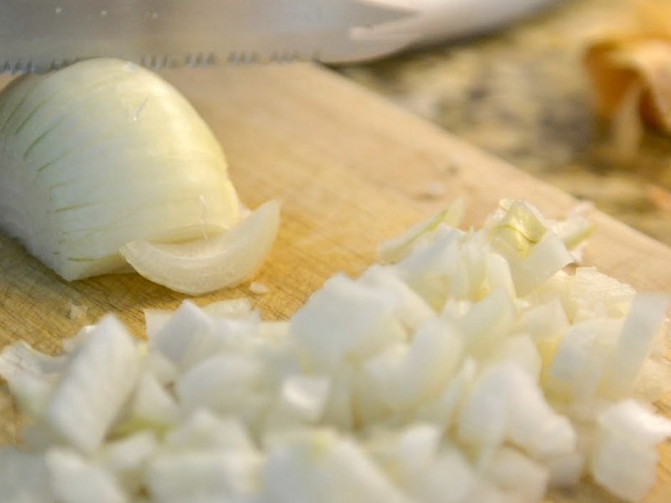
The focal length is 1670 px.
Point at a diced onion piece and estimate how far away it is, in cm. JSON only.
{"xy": [207, 255], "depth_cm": 42.7}
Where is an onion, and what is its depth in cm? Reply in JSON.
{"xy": [112, 179], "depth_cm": 42.0}
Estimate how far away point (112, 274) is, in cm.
43.4
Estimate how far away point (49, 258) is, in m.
0.43
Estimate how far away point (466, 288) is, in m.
0.40
